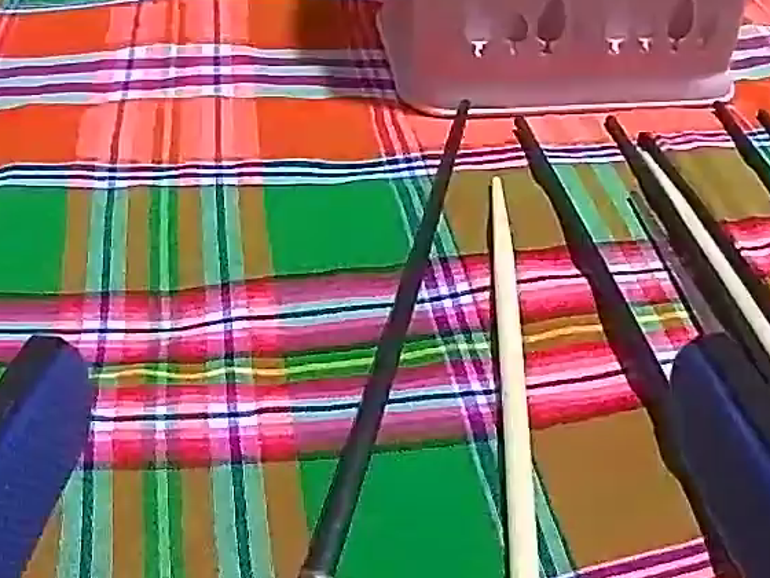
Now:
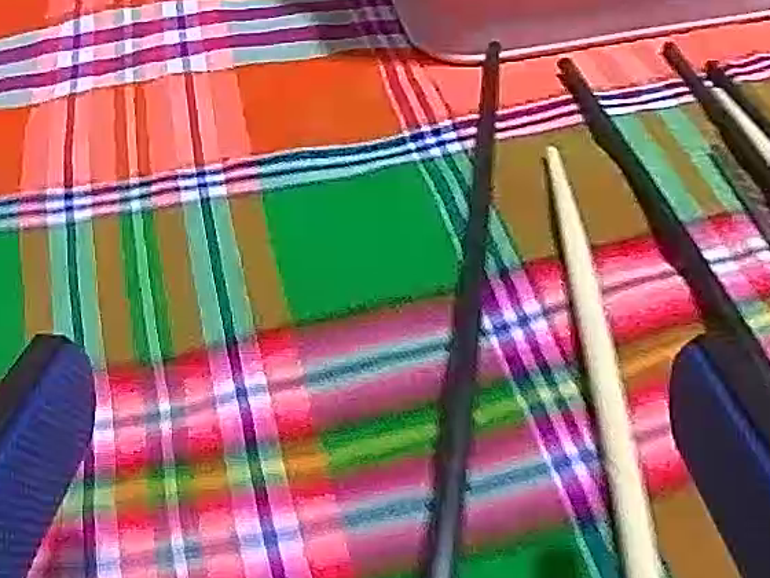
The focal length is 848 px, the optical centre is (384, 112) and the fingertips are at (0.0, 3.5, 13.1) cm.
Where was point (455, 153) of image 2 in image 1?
[420, 176]
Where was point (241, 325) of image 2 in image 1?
[234, 273]
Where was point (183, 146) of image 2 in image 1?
[207, 146]
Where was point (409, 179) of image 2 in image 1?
[381, 190]
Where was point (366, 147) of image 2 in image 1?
[351, 165]
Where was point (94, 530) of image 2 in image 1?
[96, 401]
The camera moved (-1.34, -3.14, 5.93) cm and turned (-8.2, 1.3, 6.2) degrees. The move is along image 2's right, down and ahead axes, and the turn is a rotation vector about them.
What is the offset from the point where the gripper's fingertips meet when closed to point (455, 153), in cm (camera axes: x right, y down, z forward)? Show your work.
In image 1: (420, 176)
Lens distortion: small
Corrected for the turn = (420, 176) rotated by (8.2, -1.3, -6.2) degrees = (401, 51)
Shift in y = 51 - 153 = -102 px
Pixels from centre = 51 - 112 = -61 px
Depth = (focal length * move down - pixels from centre * move ahead) / shift = (848 * (-3.14) - (-61) * 5.93) / (-102) = (-2662.72 - (-361.73)) / (-102) = -2300.99 / (-102) = 22.6 cm
Right of the camera = (x - centre x) * depth / focal length = (455 - 384) * 22.6 / 848 = 1.9 cm
Down from the camera = (y - centre y) * depth / focal length = (153 - 112) * 22.6 / 848 = 1.1 cm
From the fingertips = (right, down, depth) - fingertips = (1.9, 1.1, 22.6) - (0.0, 3.5, 13.1) = (1.9, -2.4, 9.5) cm
If I closed now, would that point be between the fingertips? no
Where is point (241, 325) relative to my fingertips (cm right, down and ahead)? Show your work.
In image 1: (234, 273)
Lens distortion: small
Corrected for the turn = (234, 273) rotated by (8.2, -1.3, -6.2) degrees = (228, 166)
Shift in y = 166 - 325 = -159 px
Pixels from centre = 166 - 112 = 54 px
Depth = (focal length * move down - pixels from centre * move ahead) / shift = (848 * (-3.14) - 54 * 5.93) / (-159) = (-2662.72 - 320.22) / (-159) = -2982.94 / (-159) = 18.8 cm
Right of the camera ≈ -3.3 cm
Down from the camera ≈ 4.8 cm
From the fingertips = (right, down, depth) - fingertips = (-3.3, 4.8, 18.8) - (0.0, 3.5, 13.1) = (-3.3, 1.3, 5.7) cm
If I closed now, would that point be between the fingertips? no
